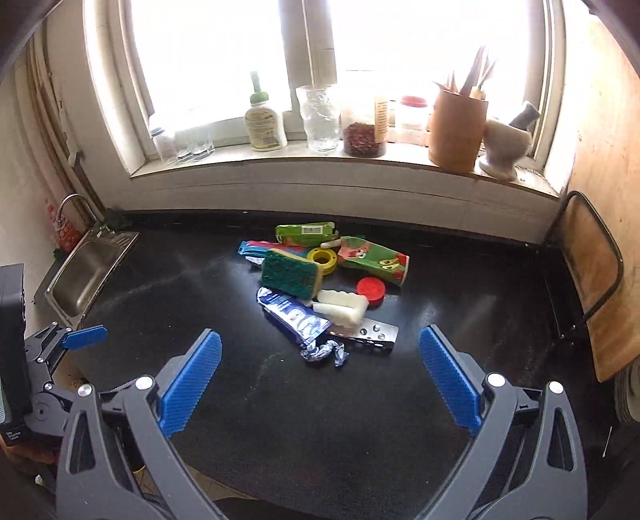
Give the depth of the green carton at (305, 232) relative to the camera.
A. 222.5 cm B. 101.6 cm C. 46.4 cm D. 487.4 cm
C
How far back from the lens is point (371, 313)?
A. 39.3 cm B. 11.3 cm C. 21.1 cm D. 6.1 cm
A
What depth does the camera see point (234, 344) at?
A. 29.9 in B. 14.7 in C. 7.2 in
B
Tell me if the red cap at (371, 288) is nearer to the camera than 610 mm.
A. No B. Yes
B
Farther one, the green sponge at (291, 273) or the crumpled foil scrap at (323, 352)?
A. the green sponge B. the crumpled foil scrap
A
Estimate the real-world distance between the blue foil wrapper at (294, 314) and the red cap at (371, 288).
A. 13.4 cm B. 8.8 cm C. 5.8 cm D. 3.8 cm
A
